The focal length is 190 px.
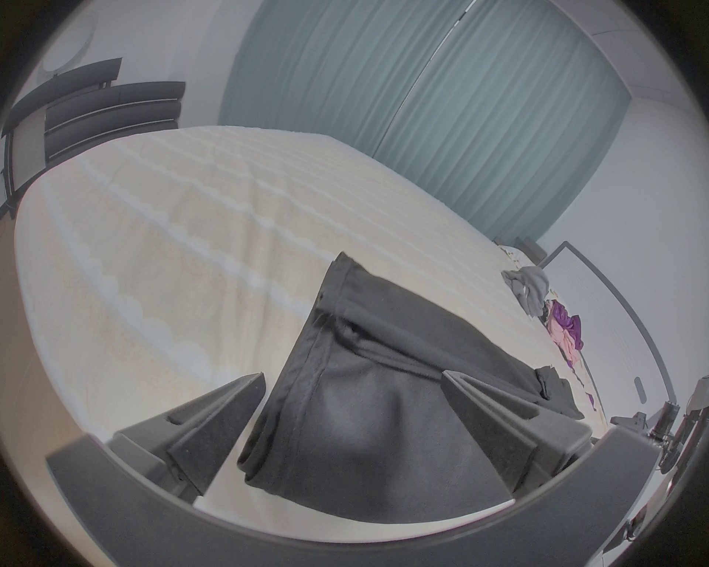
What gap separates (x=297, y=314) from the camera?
0.469 ft

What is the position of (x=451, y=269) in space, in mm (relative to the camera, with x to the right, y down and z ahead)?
(194, -29, 357)

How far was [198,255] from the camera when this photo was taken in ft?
0.422

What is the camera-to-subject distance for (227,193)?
0.195 meters

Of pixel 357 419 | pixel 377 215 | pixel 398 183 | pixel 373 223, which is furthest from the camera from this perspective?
pixel 398 183

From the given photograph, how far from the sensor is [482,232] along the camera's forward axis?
1.517 metres

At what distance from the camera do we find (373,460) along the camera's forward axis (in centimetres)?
8.5

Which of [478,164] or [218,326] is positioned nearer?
[218,326]

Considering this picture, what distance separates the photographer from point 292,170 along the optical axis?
0.334 meters

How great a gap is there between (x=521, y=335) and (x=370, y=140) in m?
1.577

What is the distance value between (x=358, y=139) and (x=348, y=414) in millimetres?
1705

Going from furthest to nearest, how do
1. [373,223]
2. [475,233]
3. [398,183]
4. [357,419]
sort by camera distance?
[475,233] → [398,183] → [373,223] → [357,419]

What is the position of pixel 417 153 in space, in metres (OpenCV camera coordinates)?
(0.490, -1.011, 1.267)

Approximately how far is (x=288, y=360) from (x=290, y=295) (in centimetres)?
5.5

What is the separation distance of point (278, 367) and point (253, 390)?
3.2 centimetres

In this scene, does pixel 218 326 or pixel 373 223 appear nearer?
pixel 218 326

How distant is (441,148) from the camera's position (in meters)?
1.196

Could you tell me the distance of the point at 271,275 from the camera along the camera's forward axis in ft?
0.508

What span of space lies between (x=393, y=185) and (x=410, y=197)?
0.080m

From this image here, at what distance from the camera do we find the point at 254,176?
0.251 meters

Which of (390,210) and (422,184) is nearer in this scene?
(390,210)

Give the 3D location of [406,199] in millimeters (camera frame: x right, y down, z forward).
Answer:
(177, -283, 602)

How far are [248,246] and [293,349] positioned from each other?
0.104 metres
